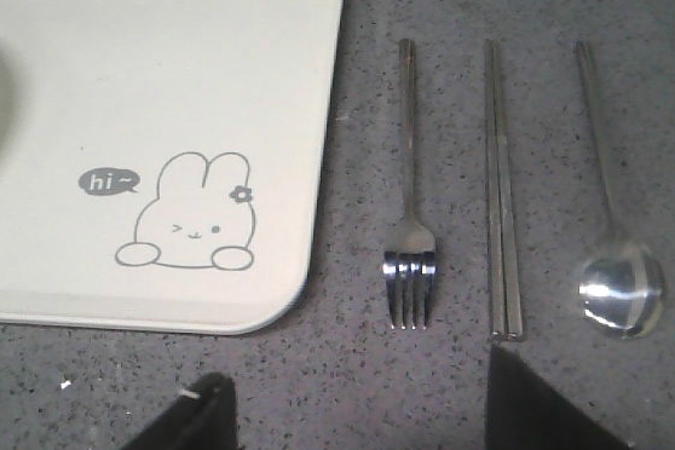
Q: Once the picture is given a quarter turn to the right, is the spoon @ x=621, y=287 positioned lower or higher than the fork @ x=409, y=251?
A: lower
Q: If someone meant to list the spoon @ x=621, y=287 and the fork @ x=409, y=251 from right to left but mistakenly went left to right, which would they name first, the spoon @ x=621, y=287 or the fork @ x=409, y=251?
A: the fork
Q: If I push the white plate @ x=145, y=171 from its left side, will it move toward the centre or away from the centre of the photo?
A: toward the centre
